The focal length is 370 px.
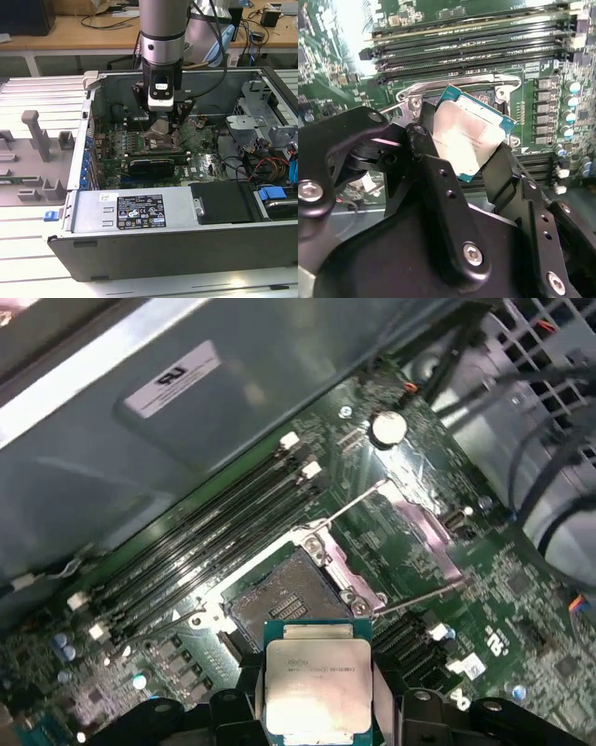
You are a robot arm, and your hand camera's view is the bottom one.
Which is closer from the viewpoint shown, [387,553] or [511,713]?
[511,713]

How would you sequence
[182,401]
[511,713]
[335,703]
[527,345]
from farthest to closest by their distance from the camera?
[527,345] → [335,703] → [182,401] → [511,713]

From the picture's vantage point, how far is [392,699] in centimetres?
11.6

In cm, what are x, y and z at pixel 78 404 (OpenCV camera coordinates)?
(-5.5, -3.1, 9.1)

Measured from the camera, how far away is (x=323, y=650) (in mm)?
151

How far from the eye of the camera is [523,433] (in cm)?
24.0

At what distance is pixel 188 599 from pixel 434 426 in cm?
18.3

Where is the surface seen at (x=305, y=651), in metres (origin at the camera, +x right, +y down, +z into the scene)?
(0.004, 0.050, 0.150)

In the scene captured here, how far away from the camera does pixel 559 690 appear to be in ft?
0.732

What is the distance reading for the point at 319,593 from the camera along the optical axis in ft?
0.715

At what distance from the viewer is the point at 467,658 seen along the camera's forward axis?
0.223m

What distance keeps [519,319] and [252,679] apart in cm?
23.8

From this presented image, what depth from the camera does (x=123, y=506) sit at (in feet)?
0.582

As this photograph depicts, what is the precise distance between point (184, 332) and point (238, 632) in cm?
16.8

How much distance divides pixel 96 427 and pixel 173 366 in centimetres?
2.8

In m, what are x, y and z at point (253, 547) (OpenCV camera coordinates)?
(-0.026, 0.012, 0.221)

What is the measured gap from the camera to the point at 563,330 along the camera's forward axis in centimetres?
19.2

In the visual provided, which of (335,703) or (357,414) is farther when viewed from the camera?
(357,414)

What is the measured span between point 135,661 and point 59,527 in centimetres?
10.6

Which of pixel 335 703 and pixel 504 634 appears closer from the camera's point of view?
pixel 335 703

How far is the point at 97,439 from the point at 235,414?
0.229 ft

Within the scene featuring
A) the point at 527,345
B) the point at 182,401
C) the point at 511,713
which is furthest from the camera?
the point at 527,345

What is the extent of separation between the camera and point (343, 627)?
156 mm
